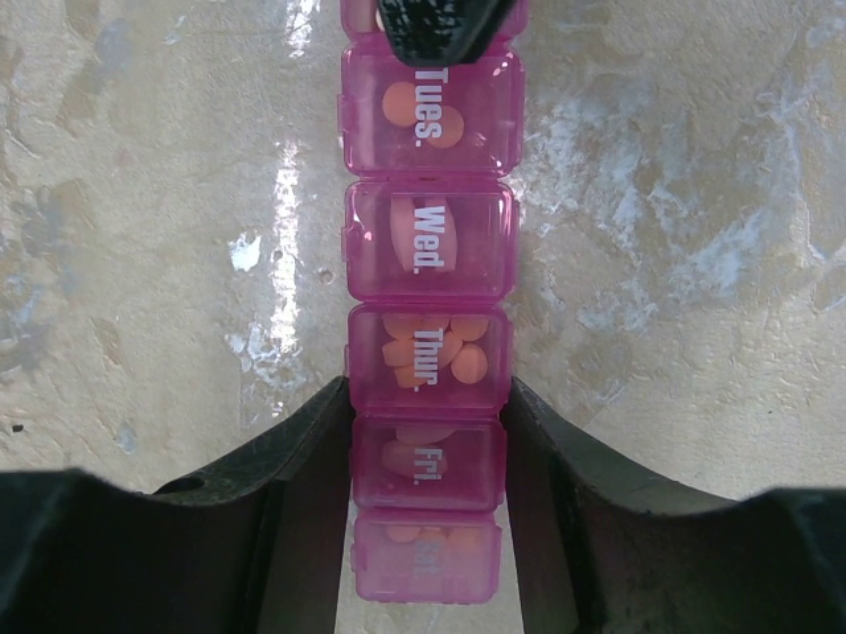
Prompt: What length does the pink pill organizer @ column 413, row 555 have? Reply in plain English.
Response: It's about 0.040 m long.

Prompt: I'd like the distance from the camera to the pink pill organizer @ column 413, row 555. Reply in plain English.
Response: Approximately 0.139 m.

